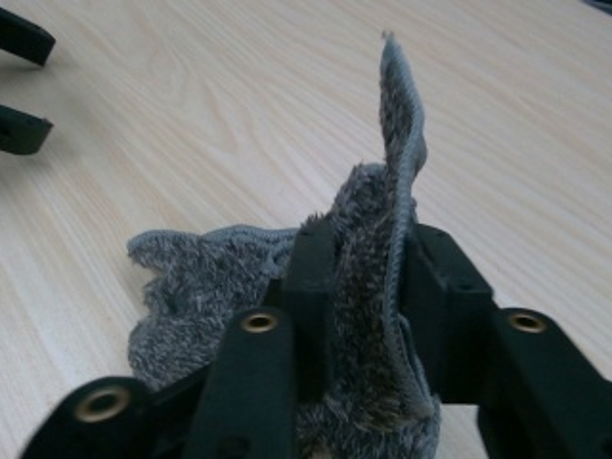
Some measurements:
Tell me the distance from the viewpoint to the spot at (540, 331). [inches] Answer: 2.5 inches
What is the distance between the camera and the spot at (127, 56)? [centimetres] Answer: 30.8 centimetres
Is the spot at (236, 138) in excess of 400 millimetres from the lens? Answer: No
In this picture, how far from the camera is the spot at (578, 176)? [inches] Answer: 9.9 inches
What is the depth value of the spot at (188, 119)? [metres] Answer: 0.273 metres
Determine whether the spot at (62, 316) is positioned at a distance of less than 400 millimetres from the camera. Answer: Yes
